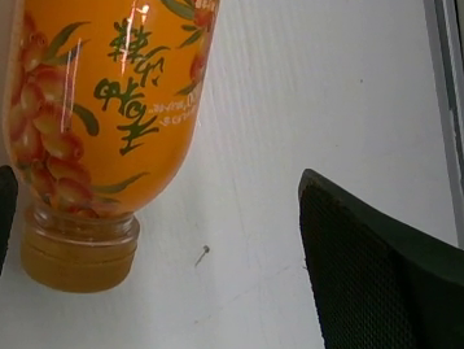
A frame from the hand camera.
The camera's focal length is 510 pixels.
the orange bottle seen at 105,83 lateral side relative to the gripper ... left
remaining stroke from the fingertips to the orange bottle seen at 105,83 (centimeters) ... 0.9
